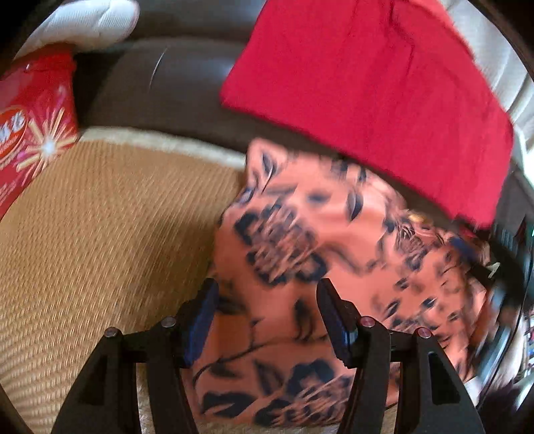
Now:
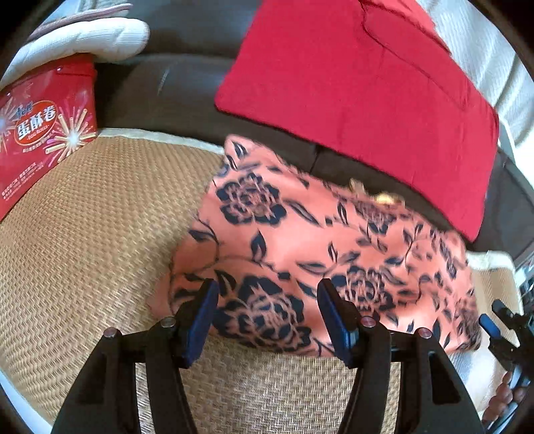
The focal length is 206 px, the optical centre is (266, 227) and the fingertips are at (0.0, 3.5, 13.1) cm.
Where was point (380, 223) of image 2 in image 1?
[415, 257]
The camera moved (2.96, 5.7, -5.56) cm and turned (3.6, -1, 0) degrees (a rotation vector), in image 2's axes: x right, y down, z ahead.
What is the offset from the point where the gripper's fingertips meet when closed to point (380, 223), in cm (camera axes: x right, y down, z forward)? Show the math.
Match in image 1: (415, 257)
Lens distortion: too large to triangulate
Estimated depth ~ 27.7 cm
Right of the camera ~ 17.2 cm
Down from the camera ~ -0.6 cm
Offset = (right, down, depth) - fingertips = (17.2, -0.6, 27.7) - (0.0, 3.5, 13.1) = (17.2, -4.1, 14.6) cm
Between the fingers? no
